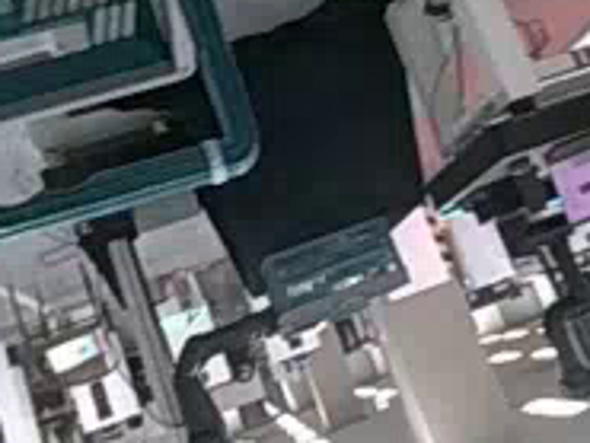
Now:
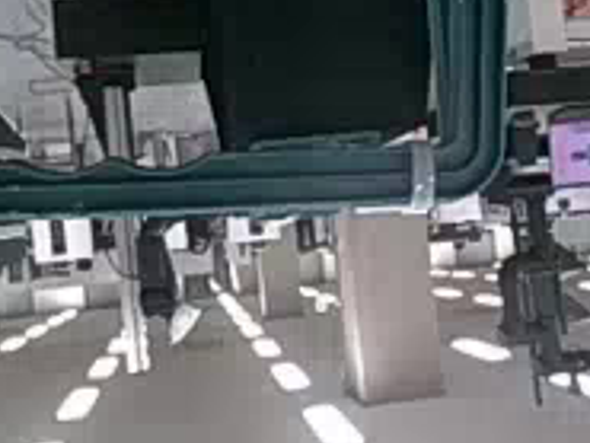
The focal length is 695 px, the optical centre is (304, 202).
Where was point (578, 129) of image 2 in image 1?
[578, 161]
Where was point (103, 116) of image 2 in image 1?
[113, 270]
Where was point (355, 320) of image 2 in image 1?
[419, 409]
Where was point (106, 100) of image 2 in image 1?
[113, 254]
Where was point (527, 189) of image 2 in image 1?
[548, 233]
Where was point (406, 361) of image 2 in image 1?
[482, 439]
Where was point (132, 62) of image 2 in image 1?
[127, 211]
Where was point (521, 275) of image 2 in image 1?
[568, 322]
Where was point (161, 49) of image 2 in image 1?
[149, 190]
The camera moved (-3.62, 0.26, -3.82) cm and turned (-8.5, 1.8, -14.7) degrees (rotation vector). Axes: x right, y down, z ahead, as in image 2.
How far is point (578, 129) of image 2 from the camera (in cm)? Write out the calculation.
Same point in image 1: (578, 161)
Lens distortion: small
Without the rotation = (578, 161) rotated by (8.5, -1.8, 14.7) degrees = (571, 127)
Disparity in x = 571 - 578 = -7 px, too small to triangulate
Estimated depth ≈ 198.8 cm
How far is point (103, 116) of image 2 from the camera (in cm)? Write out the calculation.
Same point in image 1: (113, 270)
Lens distortion: small
Without the rotation = (113, 270) rotated by (8.5, -1.8, 14.7) degrees = (91, 114)
Disparity in x = 91 - 103 = -12 px
Pixels from centre = 91 - 304 = -213 px
Depth = (focal length * move right - pixels from centre * move ahead) / disparity = (695 * (-3.62) - (-213) * (-3.82)) / (-12) = (-2515.9 - 813.66) / (-12) = -3329.56 / (-12) = 277.5 cm
